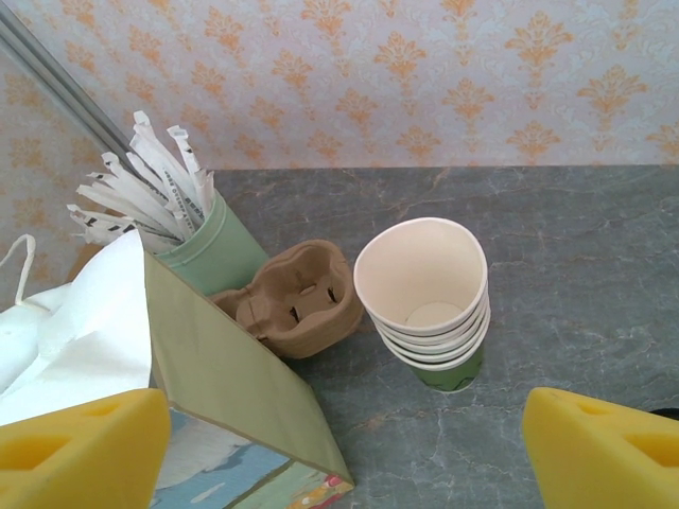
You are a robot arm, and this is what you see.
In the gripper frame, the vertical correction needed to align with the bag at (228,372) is 10.7cm down.
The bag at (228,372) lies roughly 18.2cm from the fingertips.
